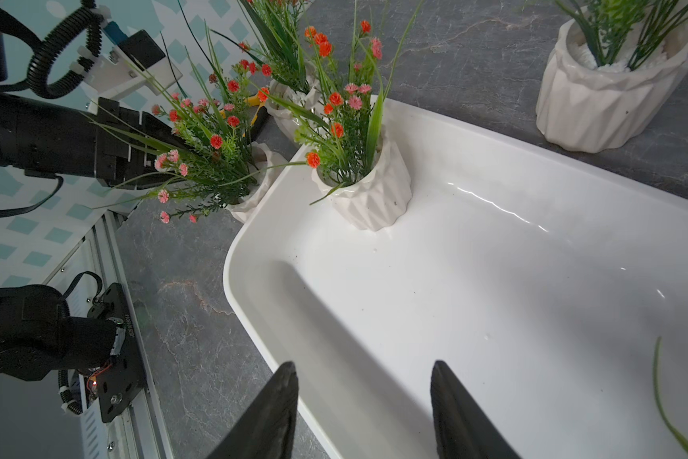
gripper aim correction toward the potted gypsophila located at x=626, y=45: right: 195 millimeters, then up: 115 millimeters
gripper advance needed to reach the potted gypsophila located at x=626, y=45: 175 millimeters
